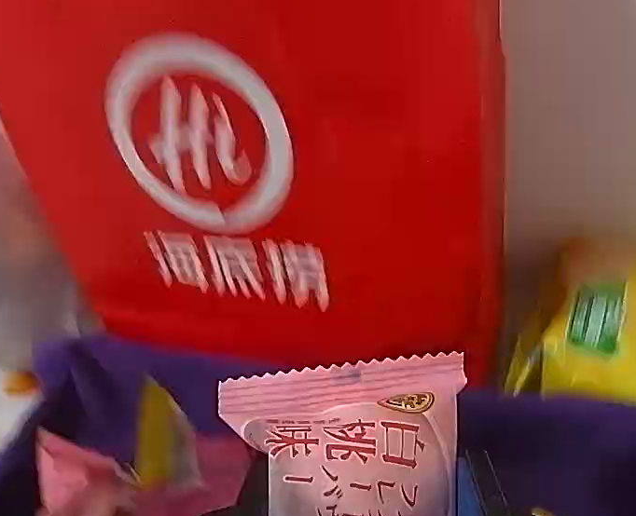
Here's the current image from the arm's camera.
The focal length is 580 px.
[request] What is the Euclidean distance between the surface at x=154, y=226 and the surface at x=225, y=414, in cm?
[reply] Between the surface at x=154, y=226 and the surface at x=225, y=414, the distance is 16.1 centimetres.
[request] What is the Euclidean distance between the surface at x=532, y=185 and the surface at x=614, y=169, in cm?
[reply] Between the surface at x=532, y=185 and the surface at x=614, y=169, the distance is 4.7 centimetres.
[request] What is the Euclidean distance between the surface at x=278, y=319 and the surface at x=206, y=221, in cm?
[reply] Between the surface at x=278, y=319 and the surface at x=206, y=221, the distance is 5.8 centimetres.
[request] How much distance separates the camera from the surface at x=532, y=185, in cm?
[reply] From where the picture was taken, the surface at x=532, y=185 is about 30.5 centimetres away.
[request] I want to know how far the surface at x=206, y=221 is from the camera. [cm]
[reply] Looking through the camera, the surface at x=206, y=221 is about 24.8 centimetres away.
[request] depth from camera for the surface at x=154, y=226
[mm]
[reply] In camera coordinates, the surface at x=154, y=226 has a depth of 263 millimetres.
